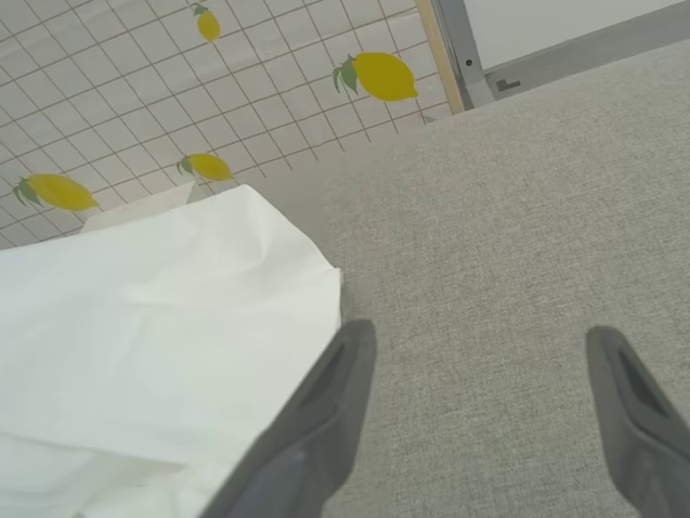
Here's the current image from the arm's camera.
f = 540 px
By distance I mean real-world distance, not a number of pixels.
Q1. Any idea how far the spot at 42,116 is from the spot at 571,210? Round it.
A1. About 0.87 m.

Q2. Any idea how far the spot at 348,507 is from the spot at 559,509? Round it.
A2. About 0.07 m.

Q3. Any idea how far the spot at 92,90 is from the spot at 121,65? Round it.
A3. About 0.06 m.

Q4. distance from camera to the spot at 559,509? Round it.
A4. The depth is 0.16 m.

Q5. Estimate depth: the spot at 42,116. Round it.
A5. The camera is 0.90 m from the spot at 42,116.

Q6. So which is further, the spot at 571,210 or the spot at 92,90?
A6. I'd go with the spot at 92,90.

